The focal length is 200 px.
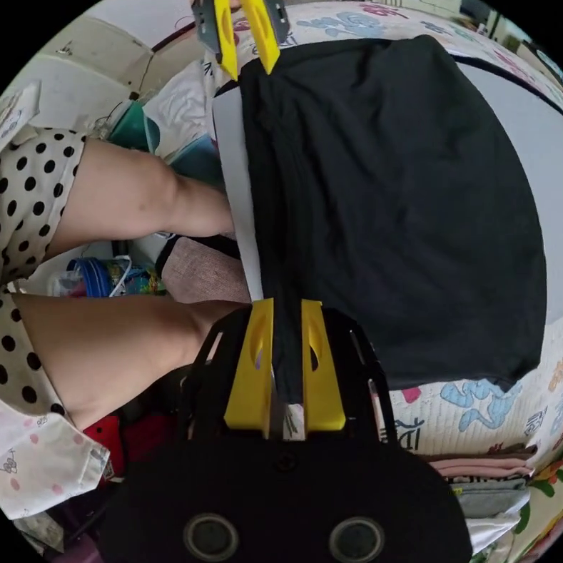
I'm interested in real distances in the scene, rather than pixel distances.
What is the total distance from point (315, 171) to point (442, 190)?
0.157m

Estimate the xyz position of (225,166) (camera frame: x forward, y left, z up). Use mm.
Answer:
(255, 77, 161)

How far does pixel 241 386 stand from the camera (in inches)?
2.63

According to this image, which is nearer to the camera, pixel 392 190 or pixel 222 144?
pixel 392 190

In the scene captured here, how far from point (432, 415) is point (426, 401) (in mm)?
37

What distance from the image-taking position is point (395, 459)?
35 mm

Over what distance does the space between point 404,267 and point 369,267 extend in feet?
0.133

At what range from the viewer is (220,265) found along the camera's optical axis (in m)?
0.911

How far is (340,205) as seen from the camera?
8.58 inches

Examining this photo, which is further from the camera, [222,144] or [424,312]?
[222,144]

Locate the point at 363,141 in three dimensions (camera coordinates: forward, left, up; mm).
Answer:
(208, -98, 177)

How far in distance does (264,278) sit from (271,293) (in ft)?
0.065

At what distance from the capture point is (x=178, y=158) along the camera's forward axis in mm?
598

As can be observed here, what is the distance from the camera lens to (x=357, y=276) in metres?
0.216

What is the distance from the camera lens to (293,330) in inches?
9.22

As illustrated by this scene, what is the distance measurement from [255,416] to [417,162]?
0.966ft

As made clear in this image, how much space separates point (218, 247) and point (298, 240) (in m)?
0.810

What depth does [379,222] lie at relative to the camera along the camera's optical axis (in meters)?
0.208

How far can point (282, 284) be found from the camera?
236 mm

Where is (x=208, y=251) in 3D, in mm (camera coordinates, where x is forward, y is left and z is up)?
(941, 351, 150)
